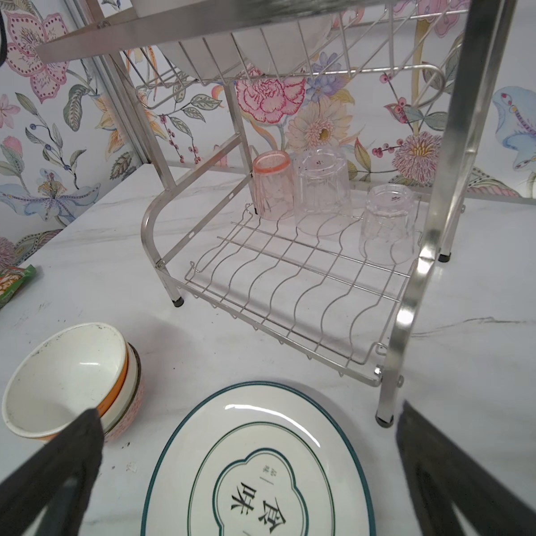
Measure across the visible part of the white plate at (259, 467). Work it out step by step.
Physical size ≈ 18.7 cm
Edge pixels: (159, 458), (357, 458)
Size in the image = 357 - 159 = 198 px
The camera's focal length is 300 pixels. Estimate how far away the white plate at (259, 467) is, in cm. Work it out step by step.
Distance = focal length * physical size / size in the image = 300 * 18.7 / 198 = 28.3 cm
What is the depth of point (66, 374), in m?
0.34
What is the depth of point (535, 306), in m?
0.34
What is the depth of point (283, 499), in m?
0.27
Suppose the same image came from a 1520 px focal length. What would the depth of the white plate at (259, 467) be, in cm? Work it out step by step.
Distance = focal length * physical size / size in the image = 1520 * 18.7 / 198 = 143.6 cm
